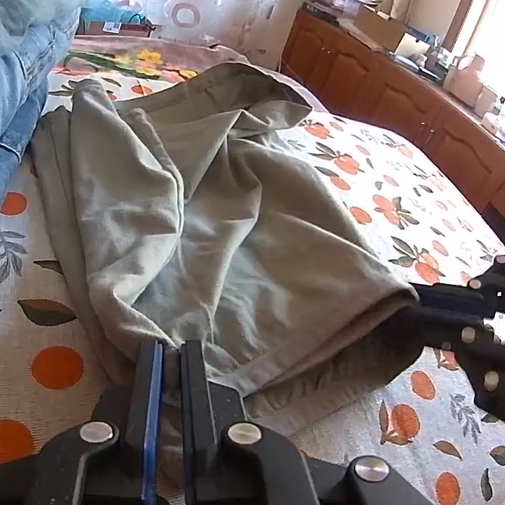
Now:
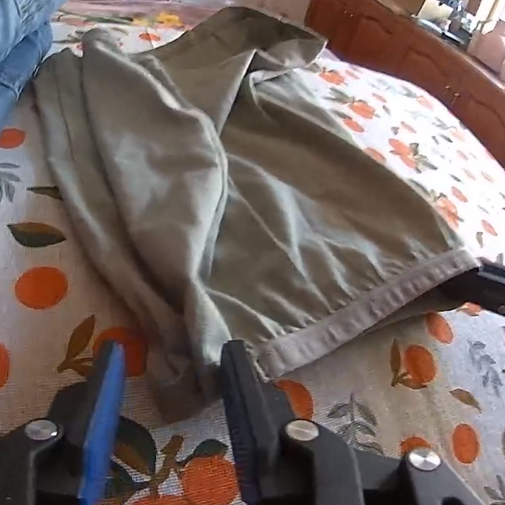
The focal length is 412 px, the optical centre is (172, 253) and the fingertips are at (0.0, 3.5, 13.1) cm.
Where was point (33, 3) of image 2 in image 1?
[36, 63]
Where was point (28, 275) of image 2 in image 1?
[43, 354]
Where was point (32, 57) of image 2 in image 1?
[32, 117]
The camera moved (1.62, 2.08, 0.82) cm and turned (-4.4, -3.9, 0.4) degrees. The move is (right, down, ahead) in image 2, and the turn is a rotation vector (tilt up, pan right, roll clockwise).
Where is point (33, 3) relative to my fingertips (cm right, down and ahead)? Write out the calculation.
Same point in image 1: (36, 63)
Lens distortion: too large to triangulate
Depth ≈ 19.6 cm
Right of the camera ≈ -8.1 cm
Down from the camera ≈ -14.5 cm
From the fingertips = (right, down, depth) − fingertips = (-8.1, -14.5, 19.6) − (0.0, 3.5, 13.1) = (-8.1, -18.0, 6.5) cm
Between the fingers? no
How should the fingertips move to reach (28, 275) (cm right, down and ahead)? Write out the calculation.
Same point in image 1: (43, 354)
Lens distortion: small
With the camera's turn undone = (43, 354) rotated by (4.4, 3.9, -0.4) degrees = (76, 320)
Disparity in x = 76 − 28 = 48 px
Pixels from centre = 76 − 172 = -96 px
Depth = (focal length × move right − pixels from centre × move ahead) / disparity = (412 × 1.62 − (-96) × 0.82) / 48 = (667.44 − (-78.72)) / 48 = 746.16 / 48 = 15.5 cm
Right of the camera ≈ -5.7 cm
Down from the camera ≈ 0.8 cm
From the fingertips = (right, down, depth) − fingertips = (-5.7, 0.8, 15.5) − (0.0, 3.5, 13.1) = (-5.7, -2.7, 2.4) cm
Between the fingers? no
